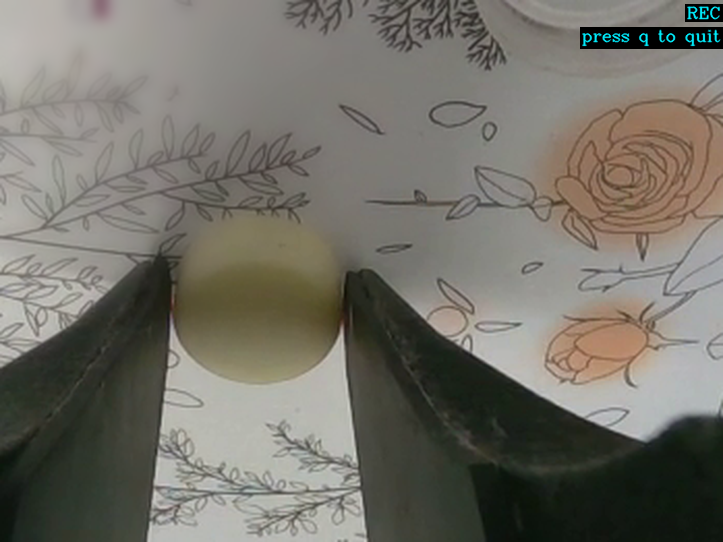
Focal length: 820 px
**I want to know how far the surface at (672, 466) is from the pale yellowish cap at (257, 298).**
My estimate is 10.3 centimeters.

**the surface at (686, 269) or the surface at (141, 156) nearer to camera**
Closer: the surface at (141, 156)

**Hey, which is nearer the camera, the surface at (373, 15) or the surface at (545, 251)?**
Looks like the surface at (373, 15).

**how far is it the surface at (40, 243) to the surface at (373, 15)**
About 7.2 centimeters apart.

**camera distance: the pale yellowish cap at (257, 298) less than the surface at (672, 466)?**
No.

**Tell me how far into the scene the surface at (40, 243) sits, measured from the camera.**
14.2 centimeters.

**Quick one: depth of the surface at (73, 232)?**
Approximately 14.1 centimeters.

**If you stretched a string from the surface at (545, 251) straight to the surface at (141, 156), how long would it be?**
My estimate is 7.3 centimeters.

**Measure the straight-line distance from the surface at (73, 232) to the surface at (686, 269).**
That's roughly 11.0 centimeters.

